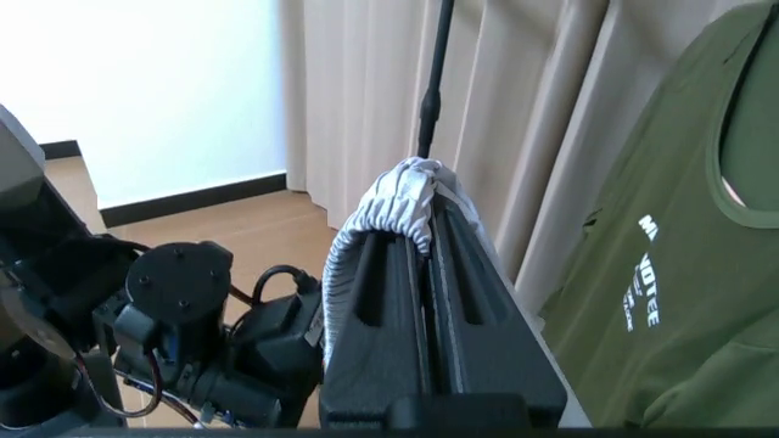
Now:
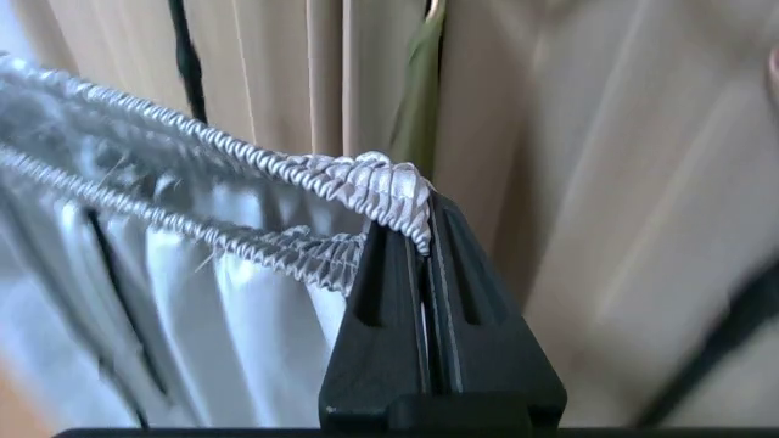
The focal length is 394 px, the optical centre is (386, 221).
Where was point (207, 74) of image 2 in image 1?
[439, 116]
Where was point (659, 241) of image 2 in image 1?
out of view
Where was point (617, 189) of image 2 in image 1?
out of view
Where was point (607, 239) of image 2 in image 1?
out of view
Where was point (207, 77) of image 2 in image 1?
[438, 118]
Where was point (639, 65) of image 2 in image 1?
out of view
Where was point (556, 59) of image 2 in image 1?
out of view
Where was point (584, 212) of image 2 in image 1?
out of view
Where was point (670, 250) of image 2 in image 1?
out of view
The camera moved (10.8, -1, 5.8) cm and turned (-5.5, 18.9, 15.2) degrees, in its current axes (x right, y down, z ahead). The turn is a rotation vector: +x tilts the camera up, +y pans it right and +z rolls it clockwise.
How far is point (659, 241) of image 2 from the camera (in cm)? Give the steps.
In image 1: out of view, so can't triangulate
Depth: about 45.8 cm
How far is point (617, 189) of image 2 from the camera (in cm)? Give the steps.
In image 1: out of view, so can't triangulate
Depth: about 46.1 cm
